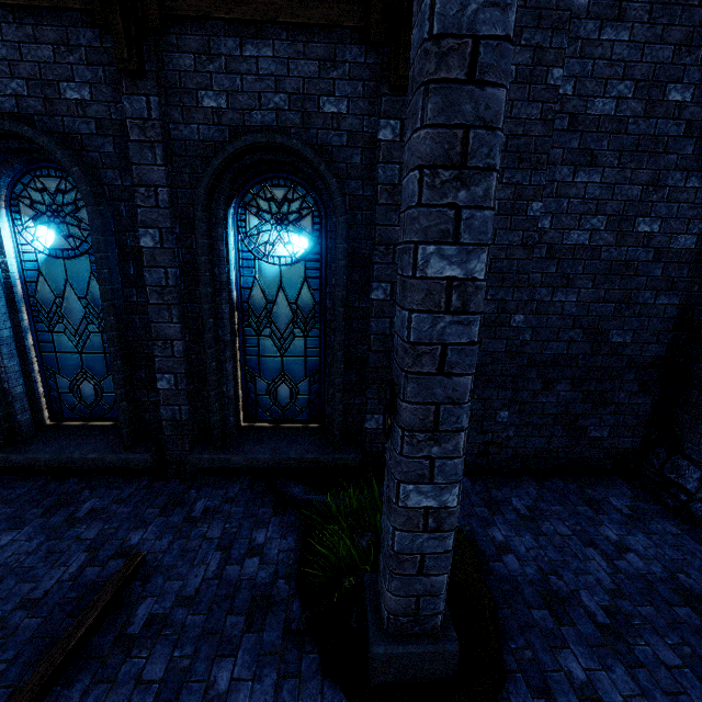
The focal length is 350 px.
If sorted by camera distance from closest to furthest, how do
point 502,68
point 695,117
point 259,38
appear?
point 502,68 → point 259,38 → point 695,117

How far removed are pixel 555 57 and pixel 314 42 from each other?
2.88m

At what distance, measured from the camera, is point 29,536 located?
423 centimetres

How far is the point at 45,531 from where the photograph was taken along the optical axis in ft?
14.2

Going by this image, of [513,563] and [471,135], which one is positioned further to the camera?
[513,563]

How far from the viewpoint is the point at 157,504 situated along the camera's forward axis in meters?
4.85

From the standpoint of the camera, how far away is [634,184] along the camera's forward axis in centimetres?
463

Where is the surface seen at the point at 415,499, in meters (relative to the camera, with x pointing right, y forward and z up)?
(0.45, 2.45, -1.04)

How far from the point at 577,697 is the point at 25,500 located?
21.8ft

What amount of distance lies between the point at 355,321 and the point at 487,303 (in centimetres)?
188

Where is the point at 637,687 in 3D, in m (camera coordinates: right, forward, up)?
(2.39, 2.92, -2.80)

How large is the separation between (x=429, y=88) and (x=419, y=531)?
2.75 m

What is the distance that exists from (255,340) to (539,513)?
478cm

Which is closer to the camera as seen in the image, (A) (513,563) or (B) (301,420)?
(A) (513,563)

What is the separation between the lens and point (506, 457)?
18.5 ft

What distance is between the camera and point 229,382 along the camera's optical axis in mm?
5059

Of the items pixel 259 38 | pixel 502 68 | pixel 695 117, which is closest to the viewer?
pixel 502 68

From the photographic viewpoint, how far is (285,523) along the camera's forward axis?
457 cm

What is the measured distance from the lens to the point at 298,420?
18.8ft

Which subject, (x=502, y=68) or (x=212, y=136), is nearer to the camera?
(x=502, y=68)

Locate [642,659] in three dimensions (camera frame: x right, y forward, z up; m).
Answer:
(2.60, 3.13, -2.75)

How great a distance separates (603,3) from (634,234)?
2713mm

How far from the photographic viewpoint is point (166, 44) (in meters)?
4.01
